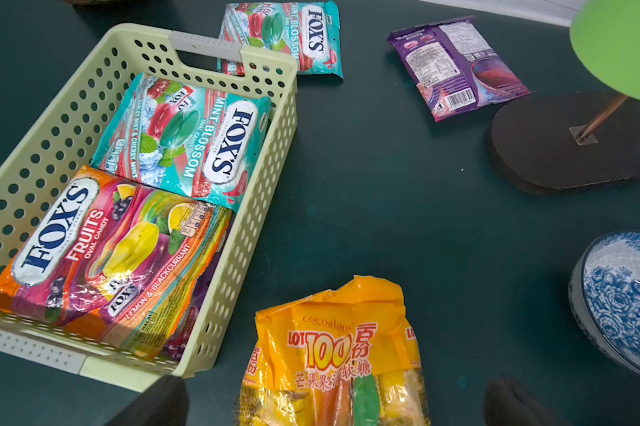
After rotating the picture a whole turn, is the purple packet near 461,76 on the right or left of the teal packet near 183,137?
right
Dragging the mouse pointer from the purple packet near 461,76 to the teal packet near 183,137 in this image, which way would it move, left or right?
left
